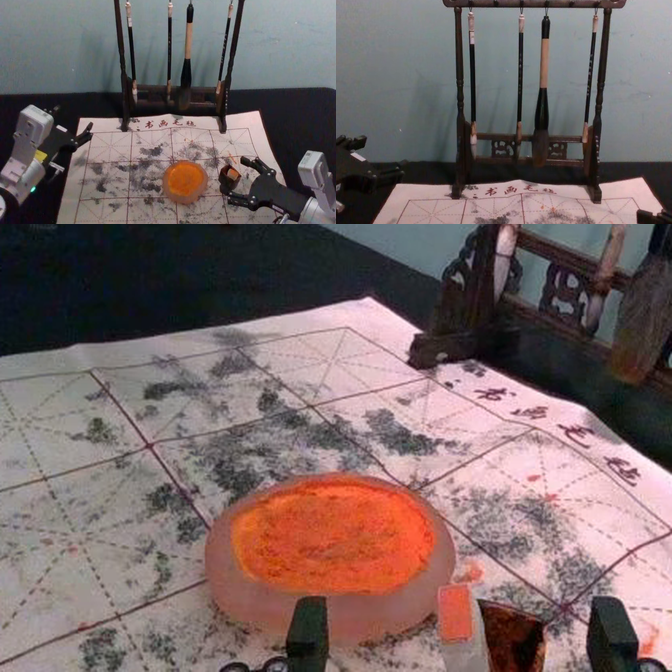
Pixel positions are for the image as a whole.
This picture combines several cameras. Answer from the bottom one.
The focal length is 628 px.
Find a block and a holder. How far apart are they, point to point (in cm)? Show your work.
Block: at (463, 644), depth ≈ 12.8 cm
Holder: at (520, 660), depth ≈ 21.2 cm
Difference in the image plane ≈ 4.3 cm
Depth difference = 21.2 - 12.8 = 8.4 cm
Total distance = sqrt(difference in the image plane^2 + depth difference^2) = sqrt(4.3^2 + 8.4^2) = 9.4 cm
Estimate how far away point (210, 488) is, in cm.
30.6
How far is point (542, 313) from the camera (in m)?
0.42
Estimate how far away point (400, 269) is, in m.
0.66
